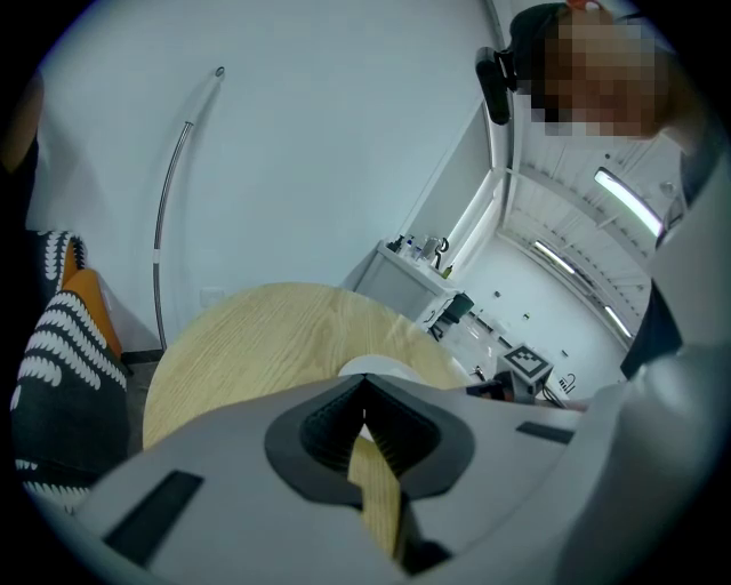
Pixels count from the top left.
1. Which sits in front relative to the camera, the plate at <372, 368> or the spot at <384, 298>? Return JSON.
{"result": "plate at <372, 368>"}
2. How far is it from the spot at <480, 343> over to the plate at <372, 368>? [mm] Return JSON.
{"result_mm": 4002}
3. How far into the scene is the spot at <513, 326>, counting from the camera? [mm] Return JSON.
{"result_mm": 3777}
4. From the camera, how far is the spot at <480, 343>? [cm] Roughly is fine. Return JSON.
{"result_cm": 326}
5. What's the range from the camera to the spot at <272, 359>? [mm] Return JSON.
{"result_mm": 207}
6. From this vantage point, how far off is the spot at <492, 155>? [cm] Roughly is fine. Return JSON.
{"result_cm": 159}
